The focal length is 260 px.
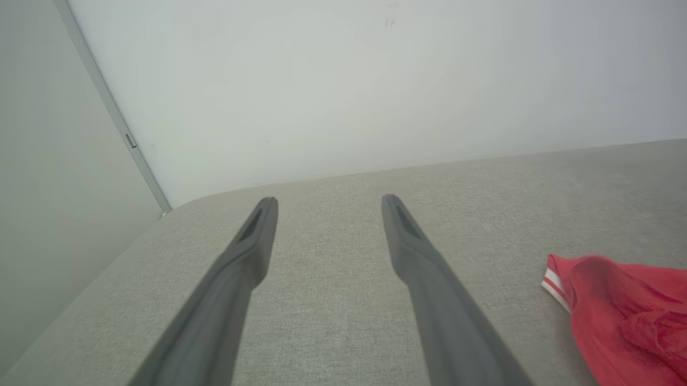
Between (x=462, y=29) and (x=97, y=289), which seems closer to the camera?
(x=97, y=289)

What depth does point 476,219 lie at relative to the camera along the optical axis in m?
0.313

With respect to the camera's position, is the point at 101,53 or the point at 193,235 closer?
the point at 193,235

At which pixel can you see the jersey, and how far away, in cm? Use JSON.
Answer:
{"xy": [627, 310], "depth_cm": 16.9}

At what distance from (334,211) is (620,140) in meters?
0.745

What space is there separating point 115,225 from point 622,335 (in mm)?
853

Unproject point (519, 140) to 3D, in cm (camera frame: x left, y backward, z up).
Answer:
(-42.0, -62.5, 10.8)

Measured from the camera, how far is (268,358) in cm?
20.8

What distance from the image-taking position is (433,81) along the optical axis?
1.895ft

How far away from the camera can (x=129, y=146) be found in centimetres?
66.0

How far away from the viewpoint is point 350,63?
0.572m

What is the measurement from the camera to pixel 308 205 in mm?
408

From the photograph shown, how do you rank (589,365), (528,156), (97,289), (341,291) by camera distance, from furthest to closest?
(528,156) > (97,289) > (341,291) > (589,365)

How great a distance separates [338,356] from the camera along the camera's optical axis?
0.662 ft

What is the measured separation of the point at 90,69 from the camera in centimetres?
57.0

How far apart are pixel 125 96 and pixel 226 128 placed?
261mm

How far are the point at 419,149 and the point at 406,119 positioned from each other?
83 mm

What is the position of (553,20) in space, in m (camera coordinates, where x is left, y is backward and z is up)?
(-0.422, -0.512, 0.335)
